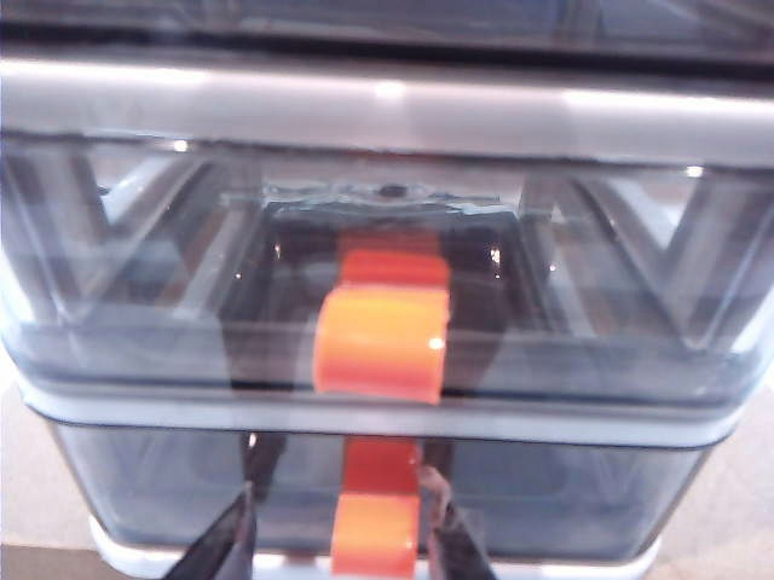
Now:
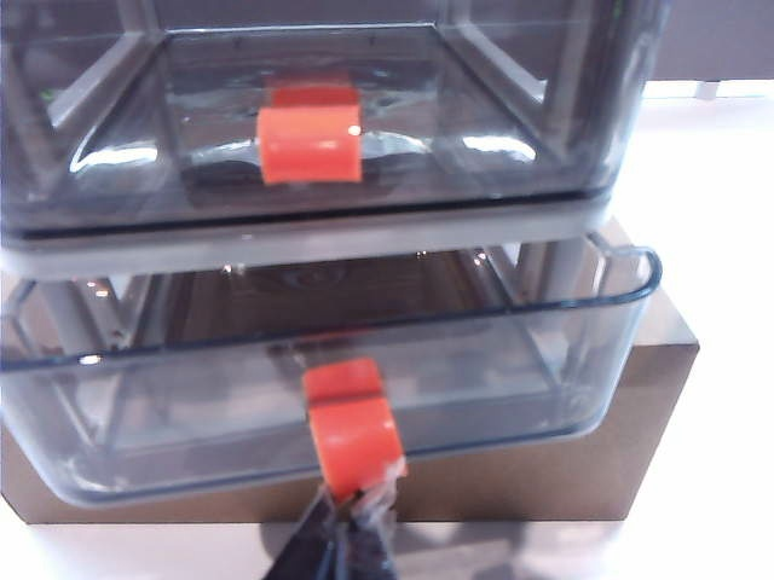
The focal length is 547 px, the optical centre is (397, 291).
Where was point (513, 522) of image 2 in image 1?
out of view
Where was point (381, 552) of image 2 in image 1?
on the gripper
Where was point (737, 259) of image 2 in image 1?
out of view
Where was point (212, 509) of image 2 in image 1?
out of view
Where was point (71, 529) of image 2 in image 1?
out of view
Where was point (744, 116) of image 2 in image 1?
out of view
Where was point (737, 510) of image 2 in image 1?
out of view
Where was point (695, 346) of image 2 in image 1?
out of view
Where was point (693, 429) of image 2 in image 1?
out of view
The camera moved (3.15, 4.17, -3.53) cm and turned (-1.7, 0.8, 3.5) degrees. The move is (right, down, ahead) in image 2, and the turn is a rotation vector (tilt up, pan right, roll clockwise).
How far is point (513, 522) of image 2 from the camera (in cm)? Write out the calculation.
Same point in image 1: out of view, so can't triangulate
Depth by eye ≈ 21.8 cm
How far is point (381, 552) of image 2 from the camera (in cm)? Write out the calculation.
Same point in image 1: it moves with the camera, so can't triangulate
Depth by eye ≈ 8.0 cm
